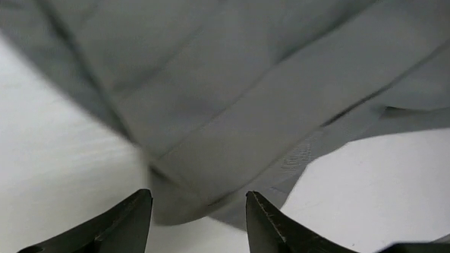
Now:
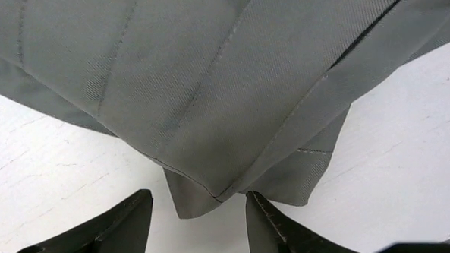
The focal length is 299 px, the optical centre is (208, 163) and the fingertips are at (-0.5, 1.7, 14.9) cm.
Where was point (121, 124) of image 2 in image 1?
[141, 117]
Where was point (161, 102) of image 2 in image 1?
[188, 109]
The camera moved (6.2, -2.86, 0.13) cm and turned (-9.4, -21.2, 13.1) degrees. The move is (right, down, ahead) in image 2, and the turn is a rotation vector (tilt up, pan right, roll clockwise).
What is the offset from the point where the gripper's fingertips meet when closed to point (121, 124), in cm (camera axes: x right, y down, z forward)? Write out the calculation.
Match in image 1: (141, 117)
Lens distortion: small
With the camera's turn undone = (141, 117) rotated by (9.4, 21.2, -13.1) degrees = (237, 71)
Disparity in x = 237 − 121 = 116 px
Pixels from centre = 237 − 208 = 29 px
Depth = (focal length × move right − pixels from centre × move ahead) ÷ disparity = (299 × 6.2 − 29 × 0.13) ÷ 116 = (1853.8 − 3.77) ÷ 116 = 1850.03 ÷ 116 = 15.9 cm
Right of the camera = (x − centre x) × depth ÷ focal length = (121 − 208) × 15.9 ÷ 299 = -4.6 cm
Down from the camera = (y − centre y) × depth ÷ focal length = (124 − 163) × 15.9 ÷ 299 = -2.1 cm
From the fingertips = (right, down, depth) − fingertips = (-4.6, -2.1, 15.9) − (-0.5, 1.7, 14.9) = (-4.1, -3.8, 1.0) cm
Between the fingers? no
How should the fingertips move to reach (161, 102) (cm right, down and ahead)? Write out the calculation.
Match in image 1: (188, 109)
Lens distortion: small
With the camera's turn undone = (188, 109) rotated by (9.4, 21.2, -13.1) degrees = (283, 46)
Disparity in x = 283 − 161 = 122 px
Pixels from centre = 283 − 208 = 75 px
Depth = (focal length × move right − pixels from centre × move ahead) ÷ disparity = (299 × 6.2 − 75 × 0.13) ÷ 122 = (1853.8 − 9.75) ÷ 122 = 1844.05 ÷ 122 = 15.1 cm
Right of the camera = (x − centre x) × depth ÷ focal length = (161 − 208) × 15.1 ÷ 299 = -2.4 cm
Down from the camera = (y − centre y) × depth ÷ focal length = (102 − 163) × 15.1 ÷ 299 = -3.1 cm
From the fingertips = (right, down, depth) − fingertips = (-2.4, -3.1, 15.1) − (-0.5, 1.7, 14.9) = (-1.9, -4.8, 0.2) cm
Between the fingers? no
